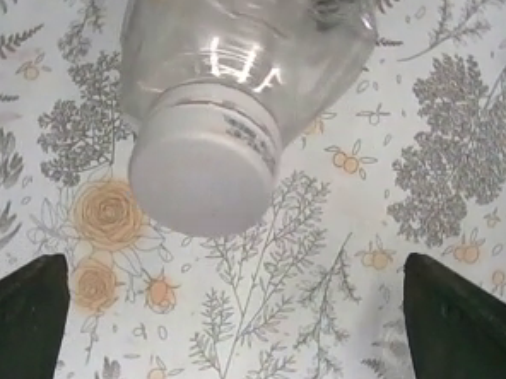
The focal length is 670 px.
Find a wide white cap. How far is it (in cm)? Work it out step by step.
Location: (207, 151)
Endpoints: (190, 235), (220, 84)
Size in pixels = √((220 - 190)² + (235 - 84)²) = 154 px
True size ≈ 4.2 cm
Distance = focal length · true size / size in pixels = 670 · 4.2 / 154 = 18.3 cm
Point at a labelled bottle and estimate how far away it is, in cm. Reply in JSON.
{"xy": [248, 31], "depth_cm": 18.4}
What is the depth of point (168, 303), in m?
0.389
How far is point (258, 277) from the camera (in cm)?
39.8
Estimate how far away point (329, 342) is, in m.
0.404
